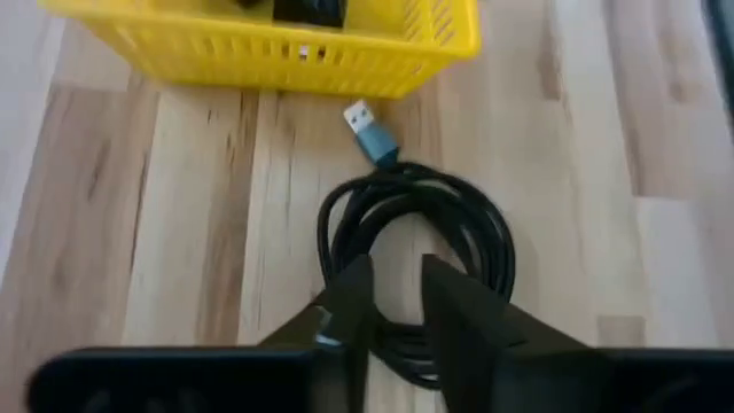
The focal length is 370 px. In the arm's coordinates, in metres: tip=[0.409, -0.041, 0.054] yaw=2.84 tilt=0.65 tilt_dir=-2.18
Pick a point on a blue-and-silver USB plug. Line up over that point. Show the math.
Blue-and-silver USB plug: at (375, 140)
Where the gripper would land: (358, 288)
Gap right in the picture ≈ 0.006 m
Gap up in the picture ≈ 0.073 m
Picture right, in the arm's axes = (cos(yaw), sin(yaw)) = (cos(2.84), sin(2.84)) = (-0.955, 0.297)
Picture up, in the arm's axes = (-sin(yaw), cos(yaw)) = (-0.297, -0.955)
Move = gap right · picture right + gap up · picture up = 0.006 · (-0.955, 0.297) + 0.073 · (-0.297, -0.955) = (-0.027, -0.068) m
Target = tip + move = (0.409, -0.041) + (-0.027, -0.068) = (0.382, -0.109) m
Length of the move = √((-0.027)² + (-0.068)²) = 0.073 m
Lined up before moving (within 0.02 m)? 0.073 ≥ 0.02, so no
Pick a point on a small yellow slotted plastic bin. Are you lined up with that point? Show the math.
Small yellow slotted plastic bin: at (275, 52)
Where the gripper would land: (358, 288)
Gap right in the picture ≈ -0.043 m
Gap up in the picture ≈ 0.089 m
Picture right, in the arm's axes = (cos(yaw), sin(yaw)) = (cos(2.84), sin(2.84)) = (-0.955, 0.297)
Picture up, in the arm's axes = (-sin(yaw), cos(yaw)) = (-0.297, -0.955)
Move = gap right · picture right + gap up · picture up = -0.043 · (-0.955, 0.297) + 0.089 · (-0.297, -0.955) = (0.015, -0.098) m
Target = tip + move = (0.409, -0.041) + (0.015, -0.098) = (0.424, -0.139) m
Length of the move = √(0.015² + (-0.098)²) = 0.099 m
Lined up (within 0.02 m)? 0.099 ≥ 0.02, so no
